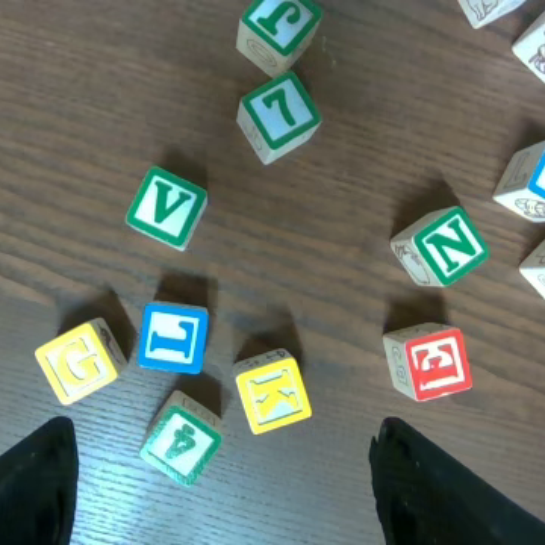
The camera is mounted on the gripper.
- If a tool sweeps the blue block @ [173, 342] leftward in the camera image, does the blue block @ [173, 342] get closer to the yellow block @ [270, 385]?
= no
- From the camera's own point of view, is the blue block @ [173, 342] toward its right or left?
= left
